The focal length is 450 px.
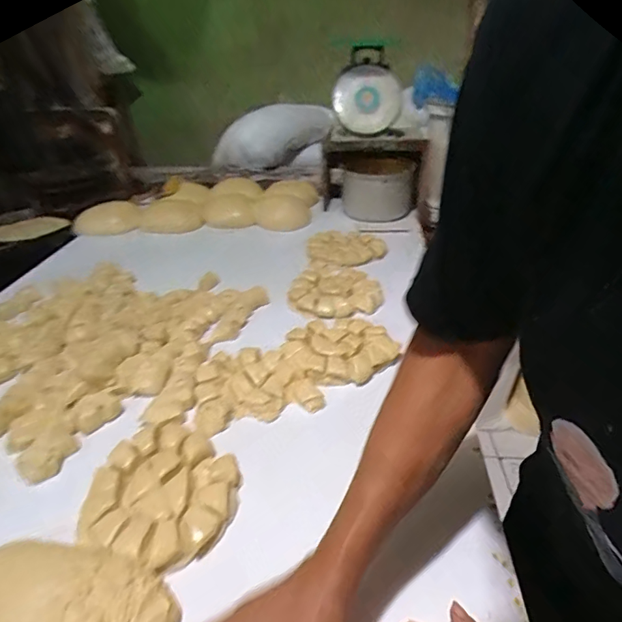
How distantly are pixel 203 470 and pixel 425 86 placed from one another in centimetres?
148.8

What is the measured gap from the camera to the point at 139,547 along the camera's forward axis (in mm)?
487

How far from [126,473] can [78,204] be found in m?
1.560

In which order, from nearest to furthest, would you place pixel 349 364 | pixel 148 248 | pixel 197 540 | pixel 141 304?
pixel 197 540 → pixel 349 364 → pixel 141 304 → pixel 148 248

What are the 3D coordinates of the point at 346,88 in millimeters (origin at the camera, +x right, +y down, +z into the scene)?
(107, -671, 1371)

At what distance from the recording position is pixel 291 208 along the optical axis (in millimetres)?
1490

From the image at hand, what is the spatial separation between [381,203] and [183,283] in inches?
25.38

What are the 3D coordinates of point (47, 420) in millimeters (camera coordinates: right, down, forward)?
(-383, 160, 661)

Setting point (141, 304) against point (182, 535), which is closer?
point (182, 535)

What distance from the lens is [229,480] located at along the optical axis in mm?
557

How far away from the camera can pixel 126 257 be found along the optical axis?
1.254 m

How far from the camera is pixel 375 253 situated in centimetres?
113.6

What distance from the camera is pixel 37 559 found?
46.0cm

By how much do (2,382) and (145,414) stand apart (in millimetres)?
290

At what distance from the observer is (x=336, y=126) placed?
140.2cm

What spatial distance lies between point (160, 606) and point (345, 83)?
136.5cm

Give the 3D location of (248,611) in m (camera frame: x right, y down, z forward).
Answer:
(-0.050, 0.241, 0.364)

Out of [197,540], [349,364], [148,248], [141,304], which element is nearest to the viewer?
[197,540]

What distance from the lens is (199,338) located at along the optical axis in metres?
0.847

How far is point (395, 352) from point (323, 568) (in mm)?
445

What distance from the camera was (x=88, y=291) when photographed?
3.277 feet

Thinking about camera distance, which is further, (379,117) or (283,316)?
(379,117)

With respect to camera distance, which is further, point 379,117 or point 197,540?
point 379,117
